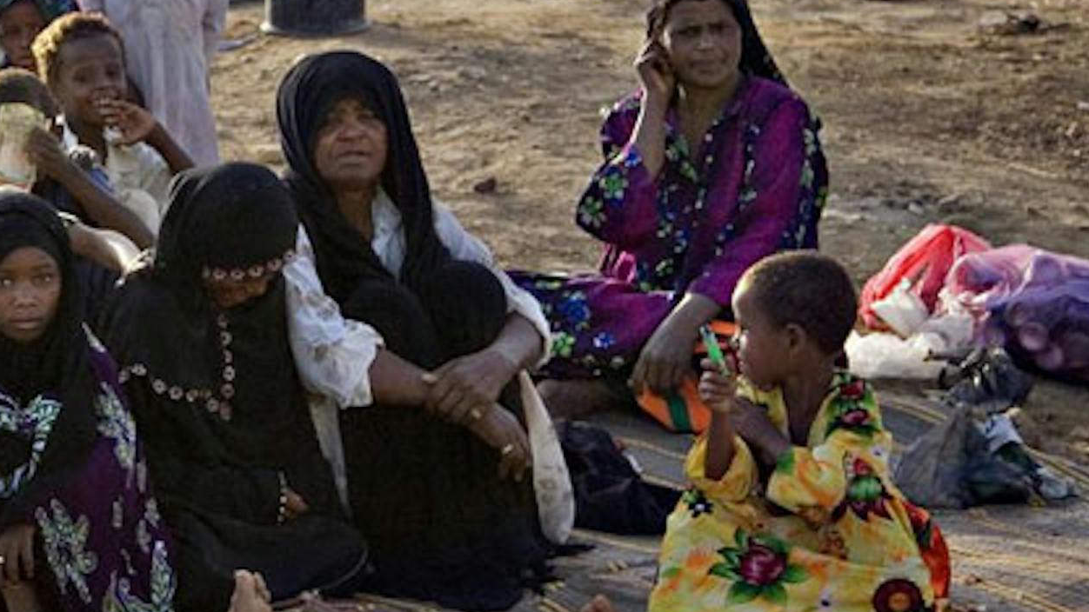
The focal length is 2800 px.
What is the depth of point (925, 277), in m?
6.21
